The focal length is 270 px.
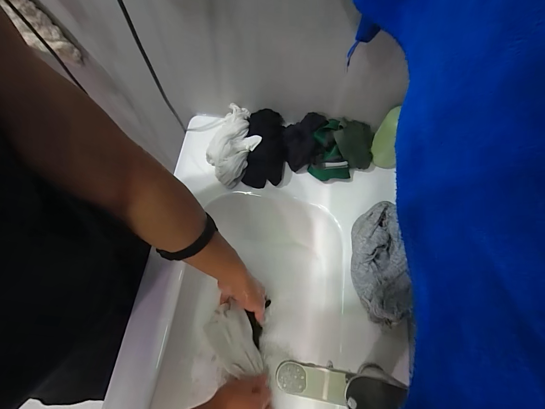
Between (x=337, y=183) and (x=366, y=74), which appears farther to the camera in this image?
(x=337, y=183)

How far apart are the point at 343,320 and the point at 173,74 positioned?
606mm

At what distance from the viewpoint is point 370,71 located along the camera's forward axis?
495 mm

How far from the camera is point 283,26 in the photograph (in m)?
0.454

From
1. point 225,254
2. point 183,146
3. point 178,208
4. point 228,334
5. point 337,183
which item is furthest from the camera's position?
point 183,146

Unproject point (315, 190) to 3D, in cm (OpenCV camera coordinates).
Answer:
(9.5, -3.2, 60.2)

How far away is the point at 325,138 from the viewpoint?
0.576m

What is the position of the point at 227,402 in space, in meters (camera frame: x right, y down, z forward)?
(-0.074, 0.325, 0.448)

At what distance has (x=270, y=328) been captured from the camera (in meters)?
0.571

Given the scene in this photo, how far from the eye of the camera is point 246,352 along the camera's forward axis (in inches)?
21.32

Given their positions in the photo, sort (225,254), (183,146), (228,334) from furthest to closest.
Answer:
(183,146)
(228,334)
(225,254)

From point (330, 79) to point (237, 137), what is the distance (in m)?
0.218

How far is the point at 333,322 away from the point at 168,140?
0.626 m

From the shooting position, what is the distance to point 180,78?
57.0 centimetres

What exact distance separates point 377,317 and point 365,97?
420 millimetres

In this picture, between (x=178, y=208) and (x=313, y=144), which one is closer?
(x=178, y=208)

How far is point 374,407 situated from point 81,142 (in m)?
0.423

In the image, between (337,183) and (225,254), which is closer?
(225,254)

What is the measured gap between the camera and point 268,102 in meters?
0.608

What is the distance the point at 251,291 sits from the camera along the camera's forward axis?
49.3 cm

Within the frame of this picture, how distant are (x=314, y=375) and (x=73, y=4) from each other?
2.280 feet

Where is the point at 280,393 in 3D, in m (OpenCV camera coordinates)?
(0.017, 0.375, 0.540)

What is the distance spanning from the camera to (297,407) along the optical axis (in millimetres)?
530
